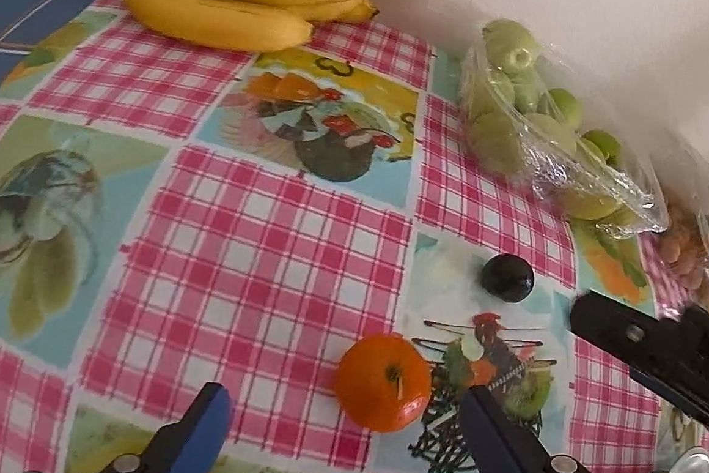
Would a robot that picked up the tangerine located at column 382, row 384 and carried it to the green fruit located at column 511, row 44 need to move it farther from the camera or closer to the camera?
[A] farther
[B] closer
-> [A]
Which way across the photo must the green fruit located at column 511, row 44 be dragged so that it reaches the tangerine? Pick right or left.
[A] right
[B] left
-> [B]
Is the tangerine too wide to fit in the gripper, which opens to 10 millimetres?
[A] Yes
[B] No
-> [A]
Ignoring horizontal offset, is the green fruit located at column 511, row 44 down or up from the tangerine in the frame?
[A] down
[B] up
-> [B]
